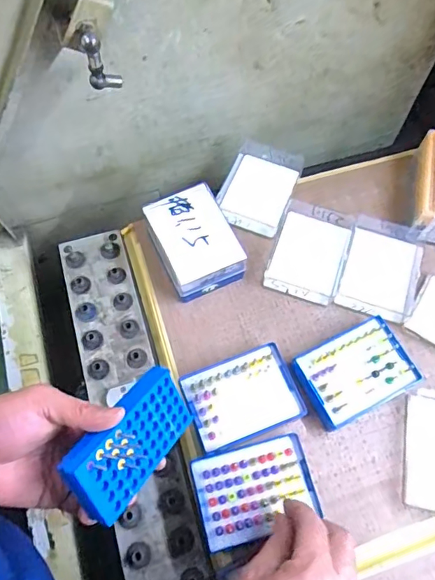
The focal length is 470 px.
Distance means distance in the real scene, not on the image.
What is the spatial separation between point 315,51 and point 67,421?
46.8 cm

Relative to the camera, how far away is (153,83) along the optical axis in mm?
506

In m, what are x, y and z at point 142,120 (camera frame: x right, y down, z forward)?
(-0.089, -0.201, 0.552)

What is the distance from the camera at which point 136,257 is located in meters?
0.549

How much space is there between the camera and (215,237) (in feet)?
1.637

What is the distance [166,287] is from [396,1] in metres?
0.399

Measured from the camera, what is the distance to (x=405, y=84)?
24.71 inches

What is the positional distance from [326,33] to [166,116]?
0.658 feet

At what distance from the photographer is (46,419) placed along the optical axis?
0.345m

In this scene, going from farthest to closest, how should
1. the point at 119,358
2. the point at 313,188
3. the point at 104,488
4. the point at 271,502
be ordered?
the point at 313,188
the point at 119,358
the point at 271,502
the point at 104,488

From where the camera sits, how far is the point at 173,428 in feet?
1.273

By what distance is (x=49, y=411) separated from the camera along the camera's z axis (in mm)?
344

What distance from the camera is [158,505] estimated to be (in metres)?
0.456

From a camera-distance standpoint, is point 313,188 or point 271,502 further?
point 313,188

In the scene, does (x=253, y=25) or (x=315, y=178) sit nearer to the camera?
(x=253, y=25)

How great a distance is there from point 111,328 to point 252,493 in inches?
9.16

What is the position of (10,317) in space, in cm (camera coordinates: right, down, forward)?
(-26.6, 3.5, 59.9)

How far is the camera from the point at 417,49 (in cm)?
57.7

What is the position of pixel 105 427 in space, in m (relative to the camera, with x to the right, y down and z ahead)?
(-0.082, 0.101, 0.342)

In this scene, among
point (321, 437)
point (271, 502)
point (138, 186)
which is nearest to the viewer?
point (271, 502)

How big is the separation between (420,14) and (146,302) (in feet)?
1.488

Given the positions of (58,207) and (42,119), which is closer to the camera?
(42,119)

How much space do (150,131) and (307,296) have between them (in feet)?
0.913
